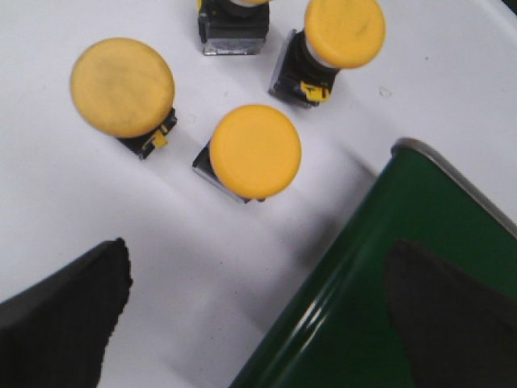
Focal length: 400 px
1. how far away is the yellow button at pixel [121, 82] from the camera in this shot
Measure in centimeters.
Looks like 15.1 cm.
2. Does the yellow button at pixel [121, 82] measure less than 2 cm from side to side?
No.
